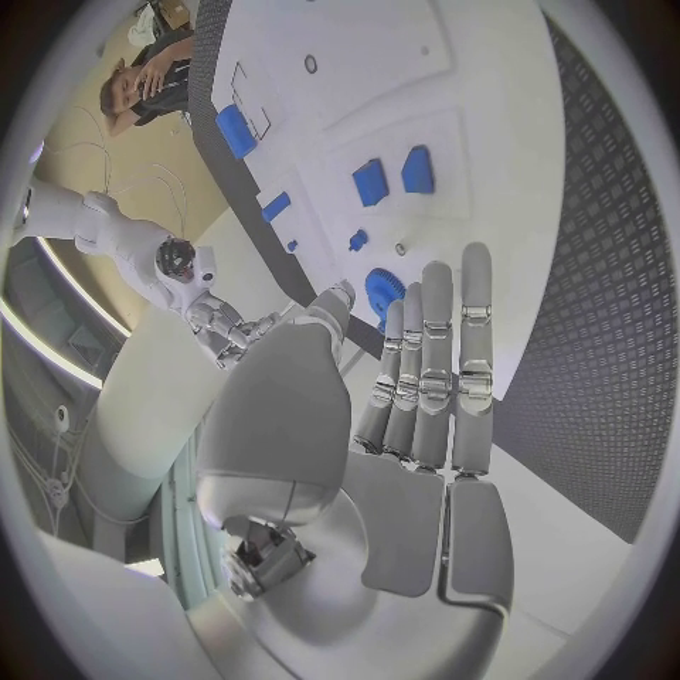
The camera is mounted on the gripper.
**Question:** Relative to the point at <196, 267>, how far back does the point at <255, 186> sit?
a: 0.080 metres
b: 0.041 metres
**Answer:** b

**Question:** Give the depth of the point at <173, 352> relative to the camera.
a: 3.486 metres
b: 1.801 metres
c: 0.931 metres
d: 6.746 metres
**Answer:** c

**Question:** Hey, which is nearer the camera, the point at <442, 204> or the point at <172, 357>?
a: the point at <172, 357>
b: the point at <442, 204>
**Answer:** b

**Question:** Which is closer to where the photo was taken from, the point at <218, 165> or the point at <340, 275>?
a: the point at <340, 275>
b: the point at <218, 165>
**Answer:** a

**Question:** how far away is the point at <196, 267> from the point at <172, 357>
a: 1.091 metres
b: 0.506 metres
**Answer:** a

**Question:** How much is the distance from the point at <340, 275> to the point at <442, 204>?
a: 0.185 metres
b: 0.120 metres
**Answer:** a

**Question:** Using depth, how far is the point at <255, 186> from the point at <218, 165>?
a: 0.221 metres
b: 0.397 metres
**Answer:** a

